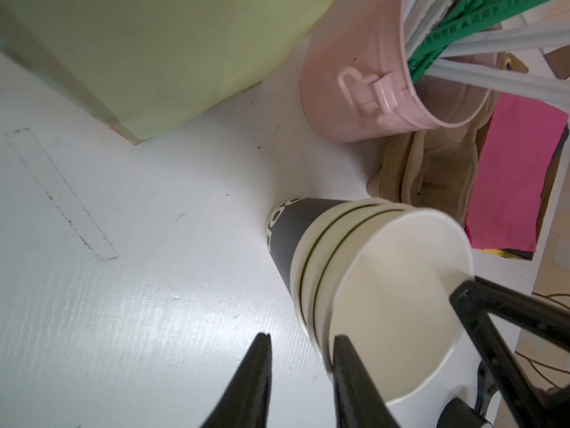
<question>what is distance between the spot at pixel (275, 200) and the desk at (110, 296)
Give it in cm.</question>
<answer>Around 14 cm</answer>
<question>Please verify whether the lens is less than 10 cm from the desk at (110, 296). True or false?</question>
<answer>False</answer>
<question>Give me the range from the camera to the spot at pixel (319, 135). Give it in cm.</question>
<answer>Around 24 cm</answer>
<question>Is the spot at pixel (490, 108) nearer the camera than the spot at pixel (164, 264) is? True or false?</question>
<answer>False</answer>
<question>Check if the spot at pixel (377, 101) is closer to camera than the spot at pixel (143, 329). True or false?</question>
<answer>True</answer>
<question>How far would I have to move to get from the spot at pixel (143, 329) to the spot at pixel (319, 135) in a straight line (cm)?</question>
<answer>Around 22 cm</answer>
<question>what is distance of the spot at pixel (286, 91) to the camera
Give it in cm.</question>
<answer>Around 22 cm</answer>
